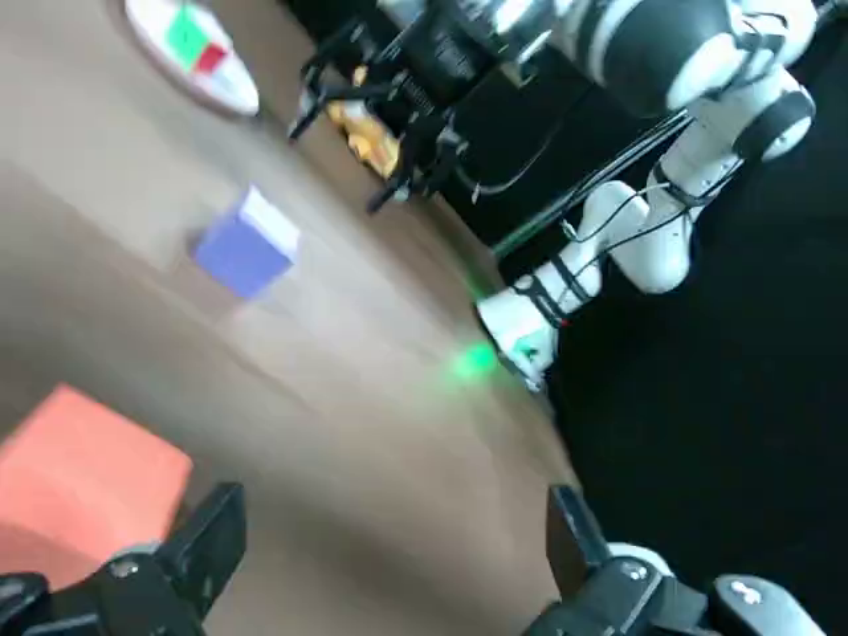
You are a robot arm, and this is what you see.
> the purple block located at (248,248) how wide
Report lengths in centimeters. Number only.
7.9
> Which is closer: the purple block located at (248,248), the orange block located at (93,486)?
orange block
